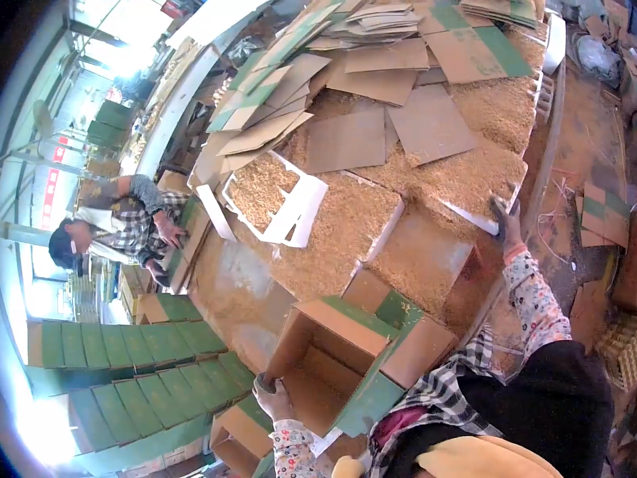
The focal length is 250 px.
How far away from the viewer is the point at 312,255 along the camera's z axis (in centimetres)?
65.1

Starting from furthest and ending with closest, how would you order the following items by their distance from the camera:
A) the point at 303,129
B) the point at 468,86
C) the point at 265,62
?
the point at 265,62, the point at 303,129, the point at 468,86

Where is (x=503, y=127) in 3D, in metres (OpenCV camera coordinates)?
(0.442, -0.280, 0.423)

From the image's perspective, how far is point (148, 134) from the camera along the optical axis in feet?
5.882

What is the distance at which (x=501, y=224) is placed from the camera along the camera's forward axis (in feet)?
1.284

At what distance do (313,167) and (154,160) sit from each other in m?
2.087

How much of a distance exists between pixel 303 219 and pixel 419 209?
0.987 ft

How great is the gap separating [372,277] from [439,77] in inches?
23.09

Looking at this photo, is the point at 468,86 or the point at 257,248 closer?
the point at 468,86

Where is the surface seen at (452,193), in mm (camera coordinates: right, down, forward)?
(292, -103, 474)

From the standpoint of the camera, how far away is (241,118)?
25.90 inches

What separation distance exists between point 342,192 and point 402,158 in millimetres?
177

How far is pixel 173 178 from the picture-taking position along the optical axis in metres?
2.299

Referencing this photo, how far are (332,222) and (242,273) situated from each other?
1.465ft

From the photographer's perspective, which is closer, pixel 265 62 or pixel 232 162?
pixel 232 162

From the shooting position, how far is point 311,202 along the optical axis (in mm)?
606

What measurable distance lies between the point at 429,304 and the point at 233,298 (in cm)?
70.6

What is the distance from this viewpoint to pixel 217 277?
3.103ft

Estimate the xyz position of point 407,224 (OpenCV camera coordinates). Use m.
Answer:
(0.233, -0.040, 0.612)

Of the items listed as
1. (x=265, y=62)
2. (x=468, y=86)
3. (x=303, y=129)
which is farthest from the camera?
(x=265, y=62)

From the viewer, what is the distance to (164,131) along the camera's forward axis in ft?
5.946

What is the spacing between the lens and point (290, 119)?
23.44 inches

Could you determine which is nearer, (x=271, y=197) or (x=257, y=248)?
(x=271, y=197)
